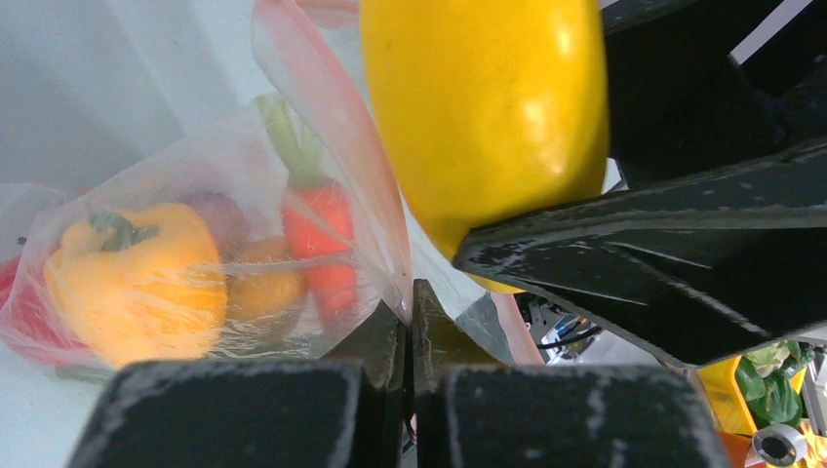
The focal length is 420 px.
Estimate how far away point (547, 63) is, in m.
0.081
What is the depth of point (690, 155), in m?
0.142
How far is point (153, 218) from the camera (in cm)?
29.1
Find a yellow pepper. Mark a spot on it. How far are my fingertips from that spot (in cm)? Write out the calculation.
Where the fingertips would meet: at (411, 288), depth ~ 14.9 cm
Yellow pepper: at (137, 283), depth ~ 26.8 cm
Forward = object depth - fingertip depth = 26.8 - 14.9 = 11.9 cm
Right of the fingertips ~ -17.8 cm
Down from the fingertips ~ 1.2 cm
Total distance = sqrt(forward**2 + right**2 + down**2) = sqrt(11.9**2 + (-17.8)**2 + 1.2**2) = 21.4 cm
